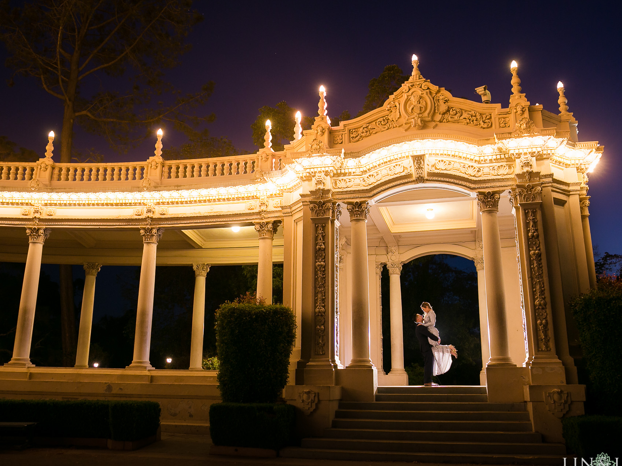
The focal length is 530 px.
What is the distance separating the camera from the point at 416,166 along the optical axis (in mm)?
13844

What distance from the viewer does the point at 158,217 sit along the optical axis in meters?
17.6

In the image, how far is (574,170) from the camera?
14022 millimetres

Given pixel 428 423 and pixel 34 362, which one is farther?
pixel 34 362

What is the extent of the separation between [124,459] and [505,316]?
894 centimetres

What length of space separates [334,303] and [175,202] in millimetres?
6948

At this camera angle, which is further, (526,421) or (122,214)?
(122,214)

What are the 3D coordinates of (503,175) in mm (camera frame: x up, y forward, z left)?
(1460, 13694, -4905)

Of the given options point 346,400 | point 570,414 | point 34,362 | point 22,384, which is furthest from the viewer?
point 34,362

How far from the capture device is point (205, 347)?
30.9m

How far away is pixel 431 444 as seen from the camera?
1055 centimetres

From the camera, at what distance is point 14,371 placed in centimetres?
1615

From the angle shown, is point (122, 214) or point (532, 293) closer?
point (532, 293)

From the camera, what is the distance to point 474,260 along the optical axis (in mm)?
19186

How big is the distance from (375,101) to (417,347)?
47.8 feet

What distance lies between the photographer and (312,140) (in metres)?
14.7

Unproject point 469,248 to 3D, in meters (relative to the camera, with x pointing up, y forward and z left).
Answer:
(-0.56, 19.21, -5.66)

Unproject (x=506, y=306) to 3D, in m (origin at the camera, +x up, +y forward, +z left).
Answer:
(-2.23, 16.23, -5.90)

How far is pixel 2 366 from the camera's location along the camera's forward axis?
1646 cm

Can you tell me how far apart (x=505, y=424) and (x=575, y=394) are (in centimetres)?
153

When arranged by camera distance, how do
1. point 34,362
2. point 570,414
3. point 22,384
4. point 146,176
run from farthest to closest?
point 34,362 → point 146,176 → point 22,384 → point 570,414

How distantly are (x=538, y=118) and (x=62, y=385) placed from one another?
15.0 metres

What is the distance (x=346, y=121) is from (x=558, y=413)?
28.9 ft
